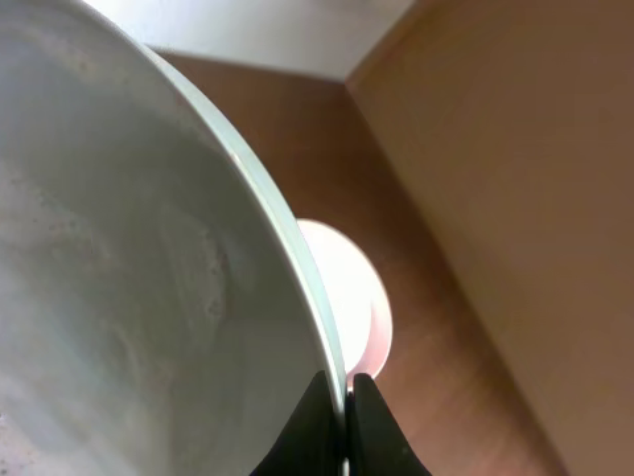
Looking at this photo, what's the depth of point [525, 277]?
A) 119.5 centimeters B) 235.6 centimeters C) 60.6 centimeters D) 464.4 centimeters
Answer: C
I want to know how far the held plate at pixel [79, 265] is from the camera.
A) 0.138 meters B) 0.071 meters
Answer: A
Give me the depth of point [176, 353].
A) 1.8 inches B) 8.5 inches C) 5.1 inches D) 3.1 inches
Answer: C
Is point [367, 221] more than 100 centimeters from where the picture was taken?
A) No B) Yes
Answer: A
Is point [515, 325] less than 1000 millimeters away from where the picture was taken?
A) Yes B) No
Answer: A
